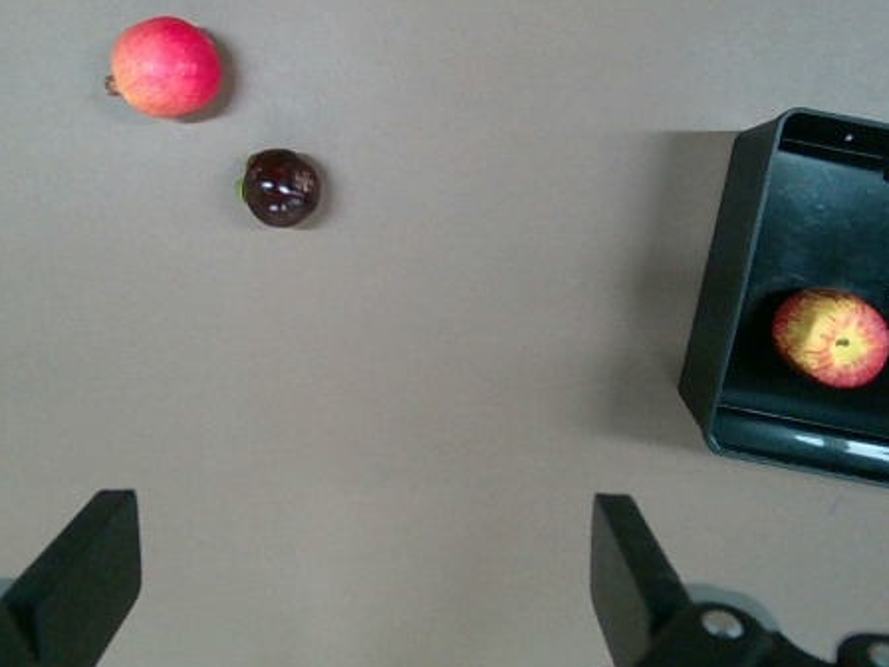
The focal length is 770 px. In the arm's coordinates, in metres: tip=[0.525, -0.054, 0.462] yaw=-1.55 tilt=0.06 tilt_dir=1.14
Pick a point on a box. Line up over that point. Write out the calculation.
Box: at (739, 290)
Going straight down, the gripper lands at: (433, 283)
Error right in the picture ≈ 0.215 m
Error up in the picture ≈ 0.002 m
Picture right, in the arm's axes = (cos(yaw), sin(yaw)) = (cos(-1.55), sin(-1.55)) = (0.021, -1.000)
Picture up, in the arm's axes = (-sin(yaw), cos(yaw)) = (1.000, 0.021)
Move = error right × picture right + error up × picture up = 0.215 × (0.021, -1.000) + 0.002 × (1.000, 0.021) = (0.007, -0.215) m
Target = tip + move = (0.525, -0.054) + (0.007, -0.215) = (0.532, -0.269) m
Distance to move = √(0.007² + (-0.215)²) = 0.215 m
Already lined up (within 0.02 m)? 0.215 ≥ 0.02, so no
